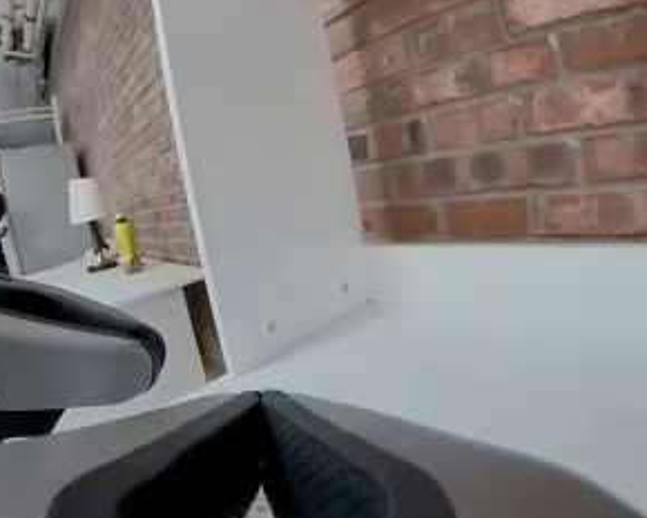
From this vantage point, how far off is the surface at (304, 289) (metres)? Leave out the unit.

0.40

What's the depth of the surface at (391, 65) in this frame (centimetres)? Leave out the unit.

44

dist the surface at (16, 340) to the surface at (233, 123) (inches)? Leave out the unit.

11

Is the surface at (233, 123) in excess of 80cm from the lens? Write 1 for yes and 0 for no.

0

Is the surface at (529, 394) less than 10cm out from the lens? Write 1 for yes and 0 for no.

0

